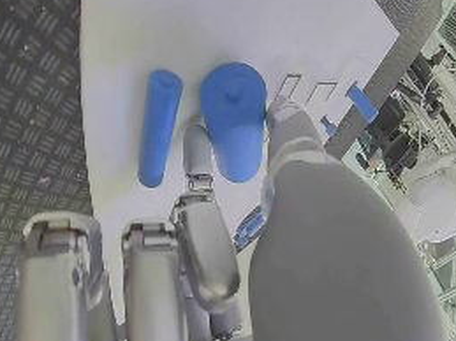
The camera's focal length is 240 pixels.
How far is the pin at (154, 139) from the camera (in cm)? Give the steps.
Physical size ≈ 4.9 cm
Edges: (145, 185), (168, 71)
Size in pixels = √((168 − 145)² + (185 − 71)²) = 116 px
Distance from the camera = focal length × physical size ÷ size in pixels = 240 × 4.9 ÷ 116 = 10.1 cm
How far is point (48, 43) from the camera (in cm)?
5.6
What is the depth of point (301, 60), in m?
0.17
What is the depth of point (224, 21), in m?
0.10
